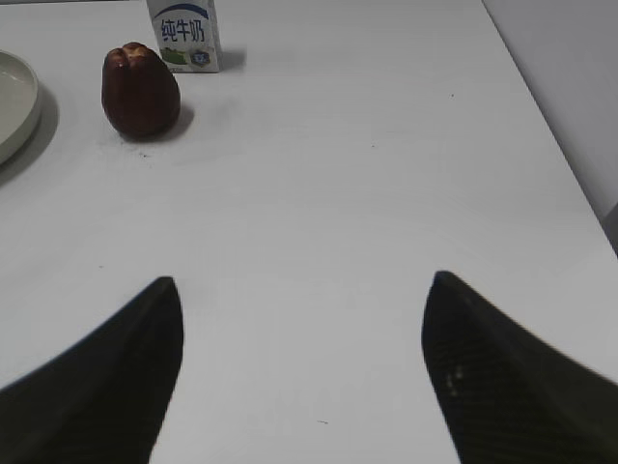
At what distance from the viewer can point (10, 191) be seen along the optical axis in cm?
45.0

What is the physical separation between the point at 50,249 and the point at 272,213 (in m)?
0.190

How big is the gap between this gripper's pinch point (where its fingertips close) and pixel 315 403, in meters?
0.217

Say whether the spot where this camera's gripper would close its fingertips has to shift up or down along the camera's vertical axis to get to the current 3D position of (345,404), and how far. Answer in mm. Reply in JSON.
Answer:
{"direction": "down", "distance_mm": 99}

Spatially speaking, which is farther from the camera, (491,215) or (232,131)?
(232,131)

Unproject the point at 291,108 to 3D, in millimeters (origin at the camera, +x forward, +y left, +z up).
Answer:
(500, 21, 112)

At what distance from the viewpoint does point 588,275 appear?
35.0cm

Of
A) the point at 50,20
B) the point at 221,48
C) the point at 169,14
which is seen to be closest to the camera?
the point at 169,14

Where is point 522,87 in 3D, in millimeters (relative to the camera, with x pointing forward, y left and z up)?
(498, -221, 132)

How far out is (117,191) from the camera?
17.31 inches

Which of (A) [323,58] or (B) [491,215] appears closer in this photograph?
(B) [491,215]

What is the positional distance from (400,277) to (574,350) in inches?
4.84

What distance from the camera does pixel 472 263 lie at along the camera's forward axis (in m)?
0.364

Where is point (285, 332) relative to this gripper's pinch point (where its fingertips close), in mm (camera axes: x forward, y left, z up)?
(223, 18, -60)

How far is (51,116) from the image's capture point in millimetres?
517

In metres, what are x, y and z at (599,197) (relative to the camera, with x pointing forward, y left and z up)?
(0.411, -0.248, 0.014)

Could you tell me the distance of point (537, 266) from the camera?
359mm

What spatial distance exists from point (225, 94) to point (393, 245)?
26.5 cm

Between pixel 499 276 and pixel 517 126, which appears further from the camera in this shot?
pixel 517 126

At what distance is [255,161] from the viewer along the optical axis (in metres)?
0.452

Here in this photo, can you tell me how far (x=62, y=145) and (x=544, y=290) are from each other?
462 millimetres

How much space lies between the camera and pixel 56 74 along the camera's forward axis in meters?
0.569

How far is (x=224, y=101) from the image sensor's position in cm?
51.5

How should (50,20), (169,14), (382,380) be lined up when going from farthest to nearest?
(50,20), (169,14), (382,380)

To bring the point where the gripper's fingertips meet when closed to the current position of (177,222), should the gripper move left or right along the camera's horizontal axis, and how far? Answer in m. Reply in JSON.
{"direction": "left", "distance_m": 0.115}

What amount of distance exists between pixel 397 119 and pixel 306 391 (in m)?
0.281

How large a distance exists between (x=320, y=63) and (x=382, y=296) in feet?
1.012
